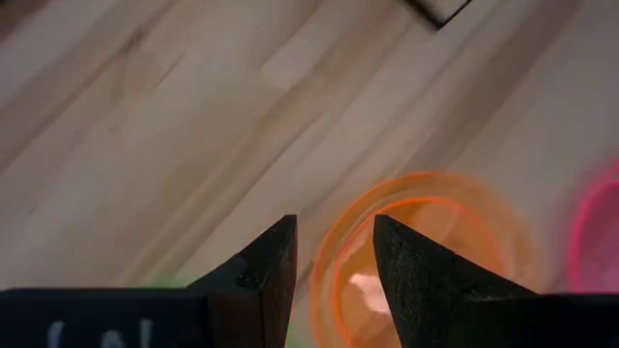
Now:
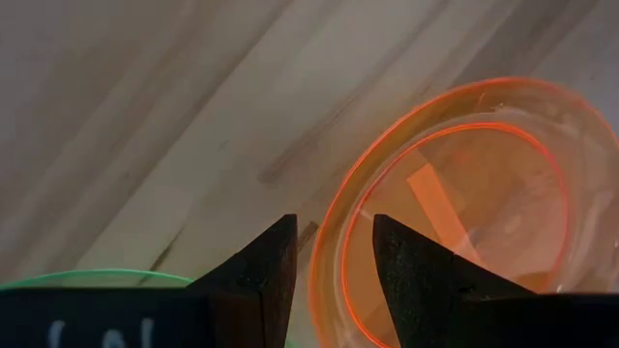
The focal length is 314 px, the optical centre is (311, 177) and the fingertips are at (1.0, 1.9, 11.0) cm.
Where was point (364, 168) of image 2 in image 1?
[344, 223]
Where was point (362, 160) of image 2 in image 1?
[343, 220]
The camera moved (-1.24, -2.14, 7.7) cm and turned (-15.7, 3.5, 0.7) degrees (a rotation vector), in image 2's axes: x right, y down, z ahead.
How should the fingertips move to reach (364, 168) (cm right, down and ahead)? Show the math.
In image 1: (344, 223)
Lens distortion: small
Corrected for the turn = (344, 223) rotated by (15.7, -3.5, -0.7) degrees = (325, 136)
Parallax in x = 325 - 364 = -39 px
Pixels from centre = 325 - 311 = 14 px
Depth = (focal length * move right - pixels from centre * move ahead) / parallax = (314 * (-1.24) - 14 * 7.7) / (-39) = (-389.36 - 107.8) / (-39) = -497.16 / (-39) = 12.7 cm
Right of the camera = (x - centre x) * depth / focal length = (364 - 311) * 12.7 / 314 = 2.1 cm
Down from the camera = (y - centre y) * depth / focal length = (168 - 177) * 12.7 / 314 = -0.4 cm
From the fingertips = (right, down, depth) - fingertips = (2.1, -0.4, 12.7) - (1.0, 1.9, 11.0) = (1.1, -2.3, 1.7) cm
Would the fingertips close on that exact spot? no
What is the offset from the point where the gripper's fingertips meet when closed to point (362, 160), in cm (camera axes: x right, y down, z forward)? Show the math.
In image 1: (343, 220)
Lens distortion: small
Corrected for the turn = (343, 220) rotated by (15.7, -3.5, -0.7) degrees = (324, 133)
Parallax in x = 324 - 362 = -38 px
Pixels from centre = 324 - 311 = 13 px
Depth = (focal length * move right - pixels from centre * move ahead) / parallax = (314 * (-1.24) - 13 * 7.7) / (-38) = (-389.36 - 100.1) / (-38) = -489.46 / (-38) = 12.9 cm
Right of the camera = (x - centre x) * depth / focal length = (362 - 311) * 12.9 / 314 = 2.1 cm
Down from the camera = (y - centre y) * depth / focal length = (160 - 177) * 12.9 / 314 = -0.7 cm
From the fingertips = (right, down, depth) - fingertips = (2.1, -0.7, 12.9) - (1.0, 1.9, 11.0) = (1.1, -2.6, 1.9) cm
Would the fingertips close on that exact spot? no
